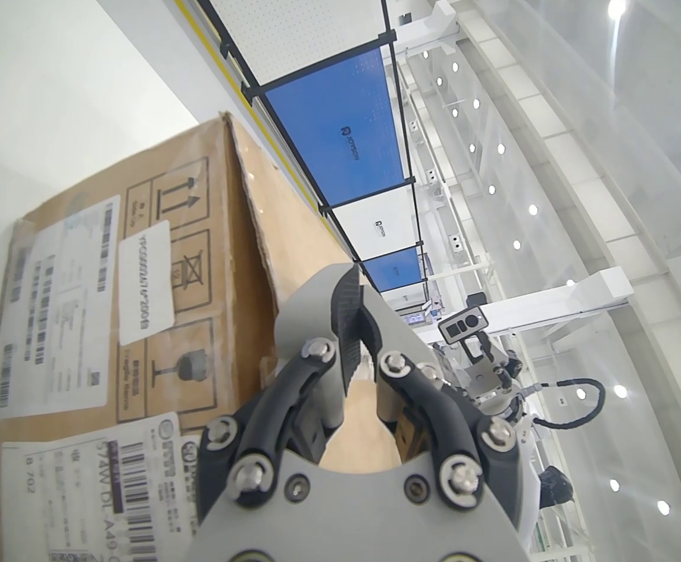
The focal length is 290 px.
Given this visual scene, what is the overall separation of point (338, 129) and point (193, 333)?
2.752m

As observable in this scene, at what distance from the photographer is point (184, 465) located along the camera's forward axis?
0.095 m

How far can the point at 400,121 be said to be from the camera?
2490 mm

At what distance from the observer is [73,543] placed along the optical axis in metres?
0.100

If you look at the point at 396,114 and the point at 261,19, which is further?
the point at 396,114

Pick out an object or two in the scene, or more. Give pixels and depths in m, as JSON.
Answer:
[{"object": "shipping labels", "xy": [83, 308], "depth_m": 0.130}]

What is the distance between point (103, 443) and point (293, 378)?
0.295ft

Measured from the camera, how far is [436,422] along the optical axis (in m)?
0.068

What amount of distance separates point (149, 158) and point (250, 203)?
2.60 inches

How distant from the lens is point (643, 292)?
348.0 cm

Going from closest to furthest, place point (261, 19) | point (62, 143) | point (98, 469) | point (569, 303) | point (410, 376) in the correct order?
point (410, 376) < point (98, 469) < point (62, 143) < point (261, 19) < point (569, 303)

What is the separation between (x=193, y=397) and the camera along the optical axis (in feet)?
0.330

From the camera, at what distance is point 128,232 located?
0.436 feet

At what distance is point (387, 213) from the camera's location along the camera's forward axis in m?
3.424

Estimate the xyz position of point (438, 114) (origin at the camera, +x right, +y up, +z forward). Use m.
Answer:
(2.395, 4.123, 6.876)

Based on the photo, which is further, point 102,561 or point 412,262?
point 412,262

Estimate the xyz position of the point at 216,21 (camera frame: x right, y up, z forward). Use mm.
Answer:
(-792, 1635, 1771)

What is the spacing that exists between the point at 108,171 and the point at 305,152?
2.808 metres
